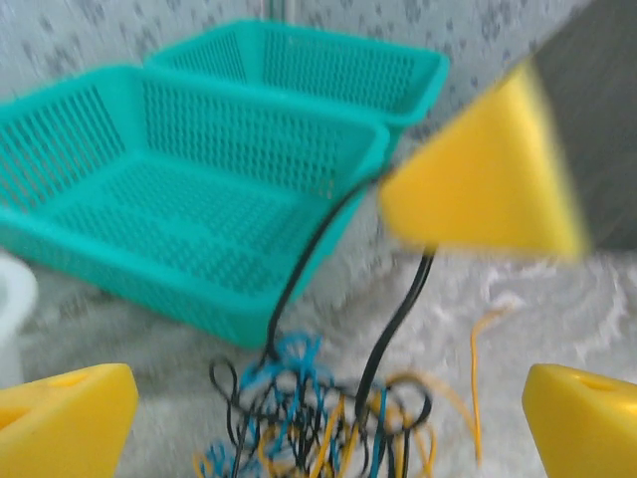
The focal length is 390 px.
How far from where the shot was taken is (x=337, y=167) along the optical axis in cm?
41.6

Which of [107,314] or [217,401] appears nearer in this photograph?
[217,401]

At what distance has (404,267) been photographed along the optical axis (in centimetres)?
39.0

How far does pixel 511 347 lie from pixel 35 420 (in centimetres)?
34.1

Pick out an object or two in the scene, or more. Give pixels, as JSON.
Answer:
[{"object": "black cable", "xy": [393, 319]}]

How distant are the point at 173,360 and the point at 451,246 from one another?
0.275 metres

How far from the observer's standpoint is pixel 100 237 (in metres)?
0.384

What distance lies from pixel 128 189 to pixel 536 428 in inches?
18.02

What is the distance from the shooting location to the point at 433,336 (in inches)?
13.06

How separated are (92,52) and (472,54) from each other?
1.652ft

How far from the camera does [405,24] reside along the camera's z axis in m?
0.585

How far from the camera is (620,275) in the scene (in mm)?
403

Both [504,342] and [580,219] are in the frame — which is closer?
[580,219]

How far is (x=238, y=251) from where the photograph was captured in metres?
0.384

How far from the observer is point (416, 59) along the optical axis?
22.59 inches

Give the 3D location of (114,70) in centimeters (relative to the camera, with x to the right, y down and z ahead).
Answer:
(-24.1, -19.6, 44.7)

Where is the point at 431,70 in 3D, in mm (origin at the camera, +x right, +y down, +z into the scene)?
(155, -242, 555)

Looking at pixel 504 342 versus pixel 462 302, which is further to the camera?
pixel 462 302
